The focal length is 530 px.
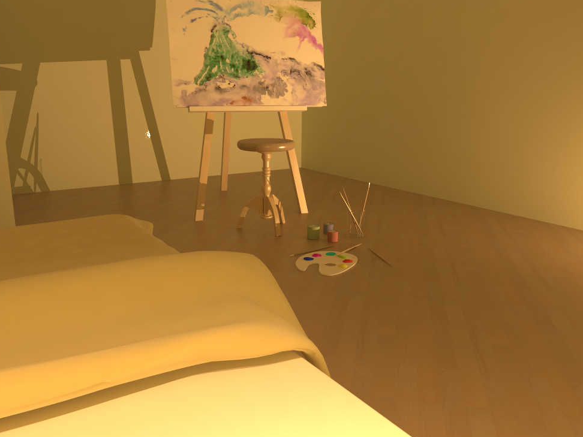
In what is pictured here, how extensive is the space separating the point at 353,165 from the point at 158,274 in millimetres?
4110

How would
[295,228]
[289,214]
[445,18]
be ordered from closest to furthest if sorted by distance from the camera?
[295,228], [289,214], [445,18]

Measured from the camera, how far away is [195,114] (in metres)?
5.04

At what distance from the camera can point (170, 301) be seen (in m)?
1.12

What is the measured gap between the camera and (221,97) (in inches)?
136

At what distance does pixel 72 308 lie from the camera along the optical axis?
40.7 inches

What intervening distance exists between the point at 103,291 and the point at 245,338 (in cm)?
34

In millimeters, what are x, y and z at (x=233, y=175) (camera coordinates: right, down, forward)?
(-575, -423, 5276)

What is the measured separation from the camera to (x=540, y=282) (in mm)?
2459

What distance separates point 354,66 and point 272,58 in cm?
156

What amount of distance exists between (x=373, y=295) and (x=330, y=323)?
35 cm

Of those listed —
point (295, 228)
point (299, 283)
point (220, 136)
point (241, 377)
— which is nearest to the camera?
point (241, 377)

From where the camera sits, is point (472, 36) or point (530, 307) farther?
point (472, 36)

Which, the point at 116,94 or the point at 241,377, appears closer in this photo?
the point at 241,377

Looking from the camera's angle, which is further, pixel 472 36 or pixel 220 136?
pixel 220 136

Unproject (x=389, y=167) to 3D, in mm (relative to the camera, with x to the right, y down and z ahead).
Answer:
(868, -451, 4711)

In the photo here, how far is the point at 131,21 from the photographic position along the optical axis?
4.54 metres

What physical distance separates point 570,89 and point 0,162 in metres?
3.42

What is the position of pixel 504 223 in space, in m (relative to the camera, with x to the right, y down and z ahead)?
(1.40, 0.03, 3.52)

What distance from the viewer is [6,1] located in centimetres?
401

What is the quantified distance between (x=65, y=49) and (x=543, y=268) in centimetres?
386

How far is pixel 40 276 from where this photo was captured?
1074mm

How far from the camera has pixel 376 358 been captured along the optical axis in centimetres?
175
